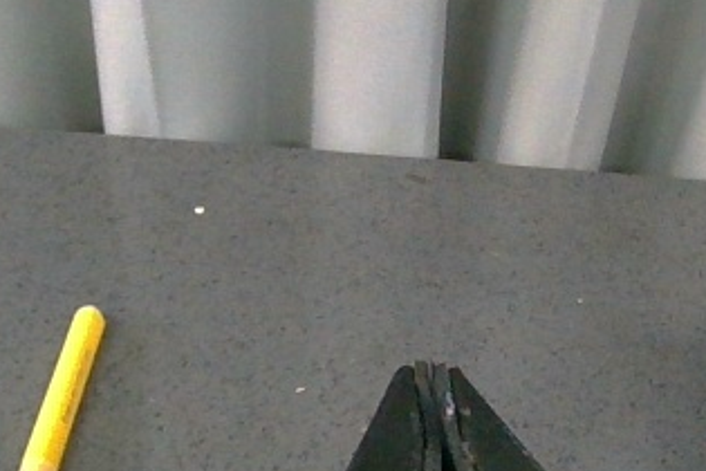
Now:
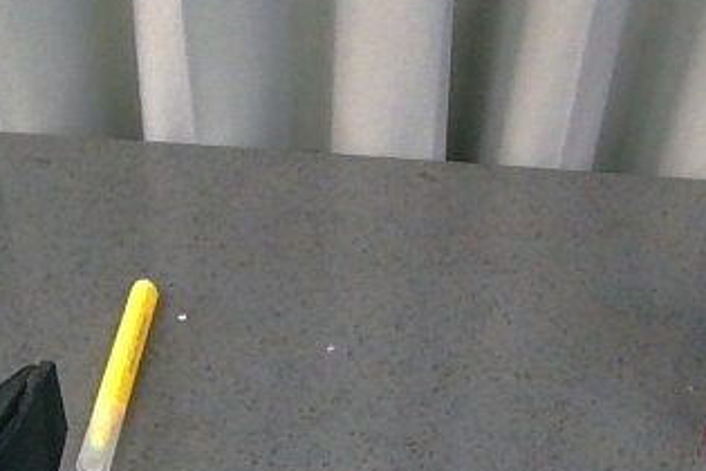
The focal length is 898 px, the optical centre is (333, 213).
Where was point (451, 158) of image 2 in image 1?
[444, 155]
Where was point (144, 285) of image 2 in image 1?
[88, 313]
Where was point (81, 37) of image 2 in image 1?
[32, 18]
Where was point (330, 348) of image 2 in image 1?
[300, 389]
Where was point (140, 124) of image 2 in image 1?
[99, 113]
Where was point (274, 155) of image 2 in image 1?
[247, 152]
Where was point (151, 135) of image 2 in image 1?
[110, 127]
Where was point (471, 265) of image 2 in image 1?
[464, 286]
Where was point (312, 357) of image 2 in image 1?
[278, 401]
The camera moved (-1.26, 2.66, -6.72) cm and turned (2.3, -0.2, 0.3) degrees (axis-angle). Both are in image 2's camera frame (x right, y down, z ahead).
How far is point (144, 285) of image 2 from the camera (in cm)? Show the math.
Match in image 1: (88, 313)
Lens distortion: small
Without the rotation = (88, 313) rotated by (-2.3, 0.2, -0.3) degrees = (91, 351)
Disparity in y = 351 - 285 = 66 px
Pixels from centre = 351 - 213 = 138 px
Depth = (focal length · move down - pixels from centre · move ahead) / disparity = (898 · 2.66 - 138 · (-6.72)) / 66 = (2388.68 - (-927.36)) / 66 = 3316.04 / 66 = 50.2 cm
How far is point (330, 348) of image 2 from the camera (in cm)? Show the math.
Match in image 1: (300, 389)
Lens distortion: small
Without the rotation = (300, 389) rotated by (-2.3, 0.2, -0.3) degrees = (304, 427)
Disparity in y = 427 - 348 = 79 px
Pixels from centre = 427 - 213 = 214 px
Depth = (focal length · move down - pixels from centre · move ahead) / disparity = (898 · 2.66 - 214 · (-6.72)) / 79 = (2388.68 - (-1438.08)) / 79 = 3826.76 / 79 = 48.4 cm
